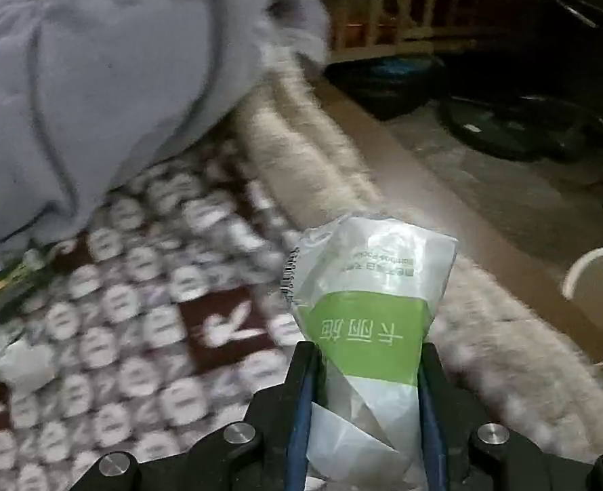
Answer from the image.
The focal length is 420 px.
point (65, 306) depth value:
0.264 meters
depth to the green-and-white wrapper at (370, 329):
0.101 meters
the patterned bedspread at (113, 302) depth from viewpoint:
0.265 meters
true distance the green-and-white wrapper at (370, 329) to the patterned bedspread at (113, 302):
0.221 meters
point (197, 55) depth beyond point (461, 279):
0.049 meters
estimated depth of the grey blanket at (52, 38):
0.226 meters
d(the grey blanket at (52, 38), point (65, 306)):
0.187 meters
